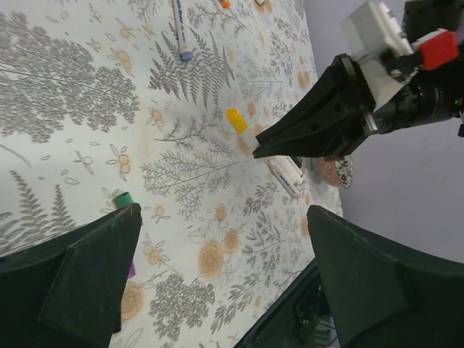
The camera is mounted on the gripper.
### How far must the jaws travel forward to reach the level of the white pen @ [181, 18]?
0.255 m

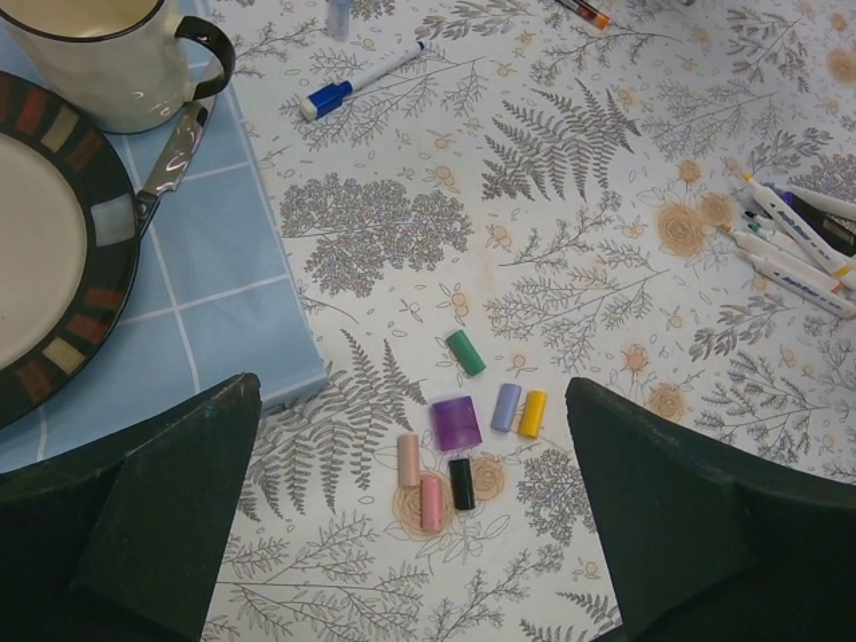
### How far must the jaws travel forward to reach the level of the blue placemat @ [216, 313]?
0.128 m

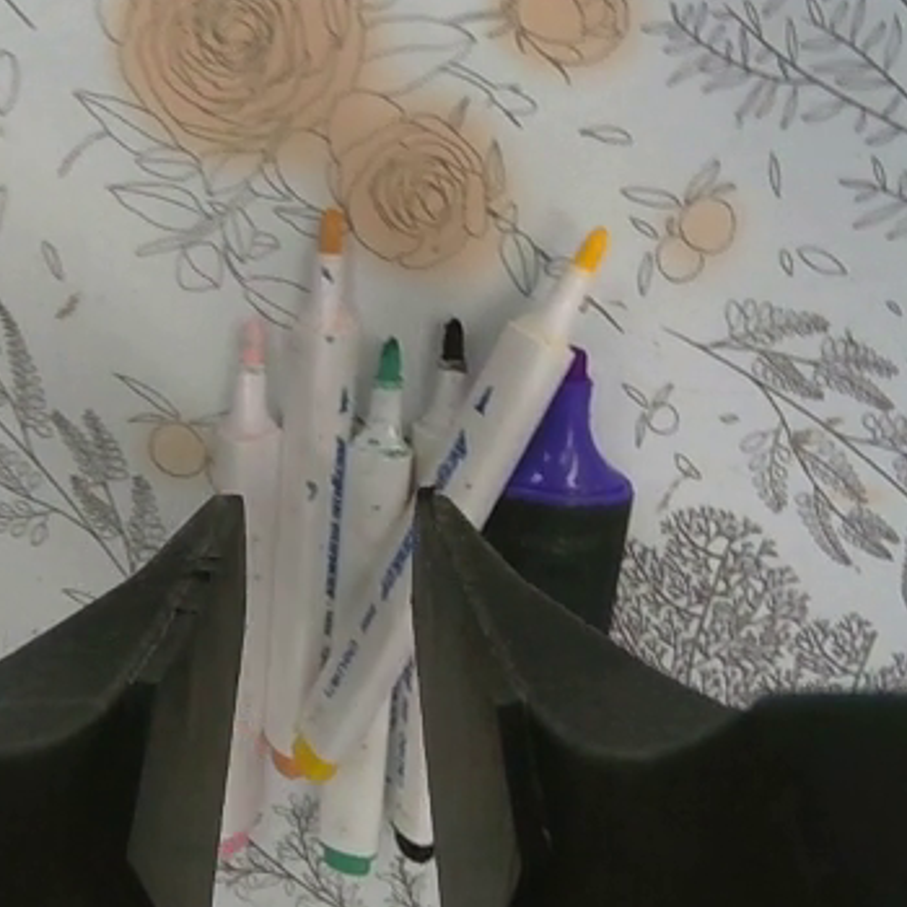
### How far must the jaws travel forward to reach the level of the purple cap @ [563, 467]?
0.023 m

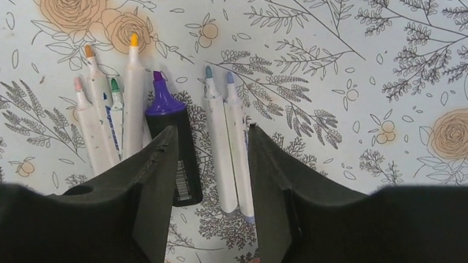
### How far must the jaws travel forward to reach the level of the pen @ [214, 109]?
0.043 m

